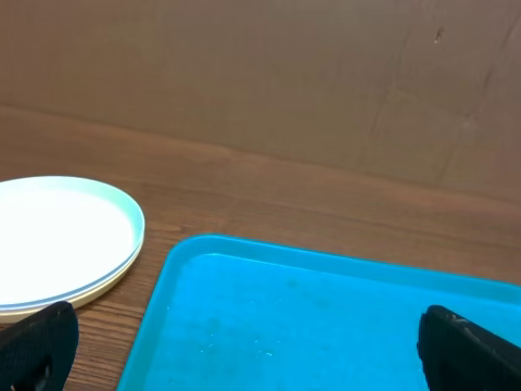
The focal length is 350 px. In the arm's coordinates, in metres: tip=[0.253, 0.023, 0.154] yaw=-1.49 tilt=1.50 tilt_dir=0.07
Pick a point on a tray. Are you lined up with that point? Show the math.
Tray: pixel (335, 315)
Where the gripper would land, going straight down: below the picture
Gap right in the picture: about 0.111 m
Gap up in the picture: about 0.158 m
Picture right, in the arm's axes = (cos(yaw), sin(yaw)) = (cos(-1.49), sin(-1.49)) = (0.081, -0.997)
Picture up, in the arm's axes = (-sin(yaw), cos(yaw)) = (0.997, 0.081)
Move = gap right * picture right + gap up * picture up = 0.111 * (0.081, -0.997) + 0.158 * (0.997, 0.081) = (0.167, -0.098) m
New position = tip + move = (0.253, 0.023) + (0.167, -0.098) = (0.420, -0.075) m
Distance to move = sqrt(0.167^2 + (-0.098)^2) = 0.194 m
Lined up (within 0.02 m)? 0.194 >= 0.02, so no
